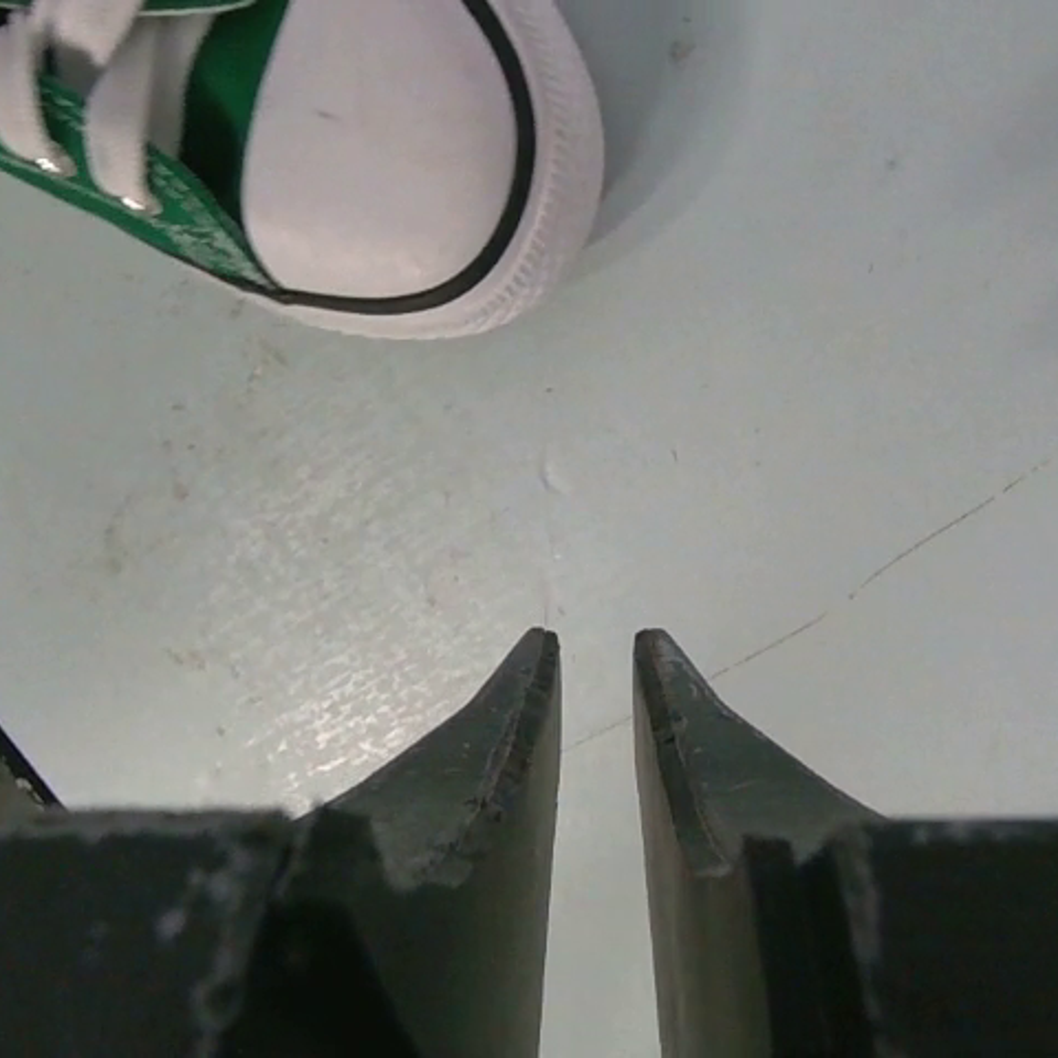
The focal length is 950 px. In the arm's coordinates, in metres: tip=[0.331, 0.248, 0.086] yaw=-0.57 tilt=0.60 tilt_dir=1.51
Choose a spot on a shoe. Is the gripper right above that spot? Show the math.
Shoe: pixel (338, 148)
Where the gripper would land: (704, 491)
Offset right in the picture ≈ -0.058 m
Offset up in the picture ≈ 0.074 m
Picture right, in the arm's axes = (cos(yaw), sin(yaw)) = (cos(-0.57), sin(-0.57)) = (0.842, -0.540)
Picture up, in the arm's axes = (-sin(yaw), cos(yaw)) = (0.540, 0.842)
Move = offset right * picture right + offset up * picture up = -0.058 * (0.842, -0.540) + 0.074 * (0.540, 0.842) = (-0.009, 0.094) m
New position = tip + move = (0.331, 0.248) + (-0.009, 0.094) = (0.322, 0.342) m
Length of the move = sqrt((-0.009)^2 + 0.094^2) = 0.094 m
Lined up (within 0.02 m)? 0.094 >= 0.02, so no
